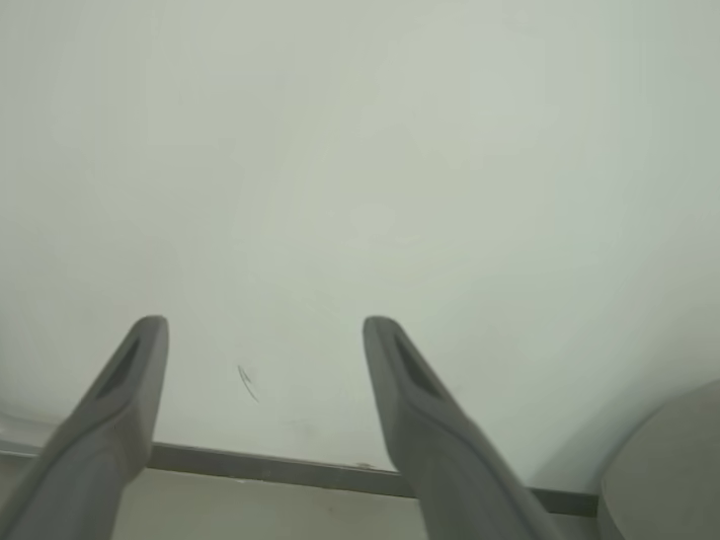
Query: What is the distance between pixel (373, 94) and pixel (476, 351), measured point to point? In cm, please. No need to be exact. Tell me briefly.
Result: About 33cm.
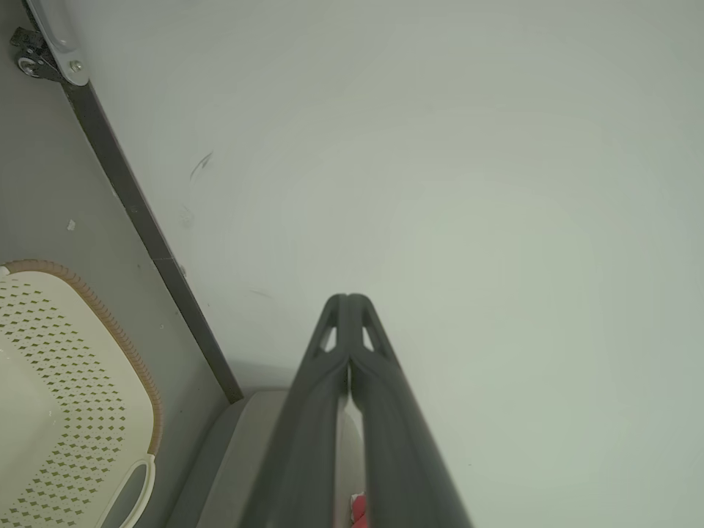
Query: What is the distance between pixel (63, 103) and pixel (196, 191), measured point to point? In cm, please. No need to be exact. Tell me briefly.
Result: About 22cm.
